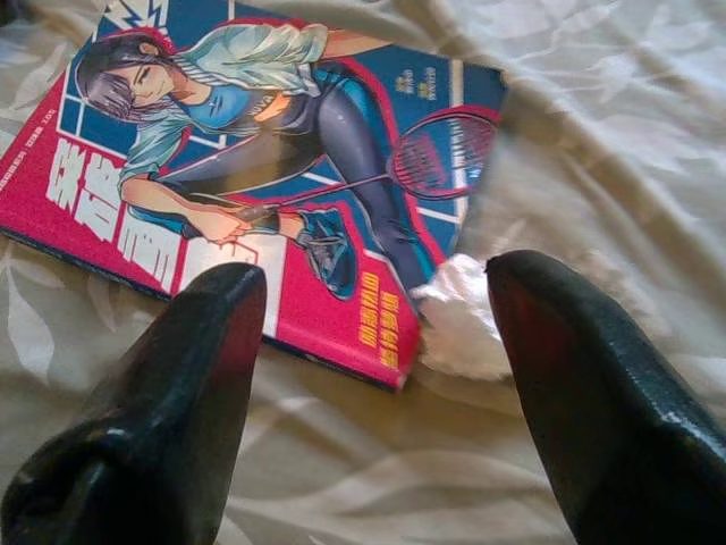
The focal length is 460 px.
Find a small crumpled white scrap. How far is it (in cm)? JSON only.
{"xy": [463, 330], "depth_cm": 15.9}
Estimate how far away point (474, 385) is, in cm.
17.2
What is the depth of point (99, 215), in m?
0.192
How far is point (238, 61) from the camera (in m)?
0.216
